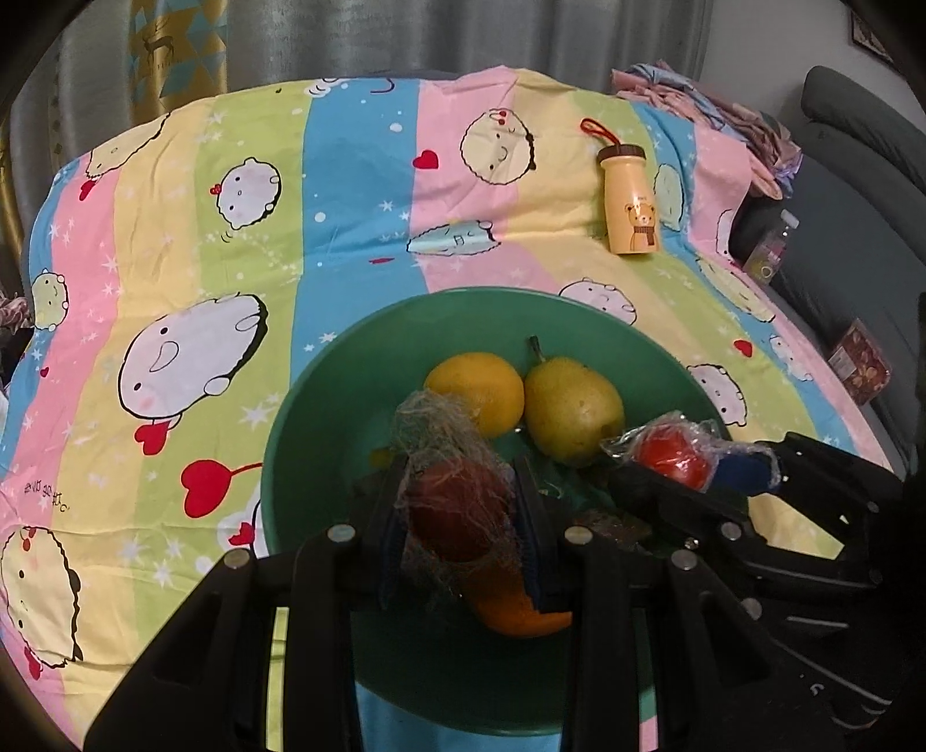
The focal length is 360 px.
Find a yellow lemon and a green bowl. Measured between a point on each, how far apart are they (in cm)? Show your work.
Yellow lemon: pixel (487, 382), depth ≈ 18.9 cm
Green bowl: pixel (458, 656), depth ≈ 11.5 cm
Gap across the image ≈ 11.6 cm
Depth gap = 18.9 − 11.5 = 7.4 cm
Straight-line distance = √(gap across the image² + depth gap²) = √(11.6² + 7.4²) = 13.8 cm
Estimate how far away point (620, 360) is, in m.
0.193
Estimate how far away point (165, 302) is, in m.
0.283
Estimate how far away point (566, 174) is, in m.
0.372
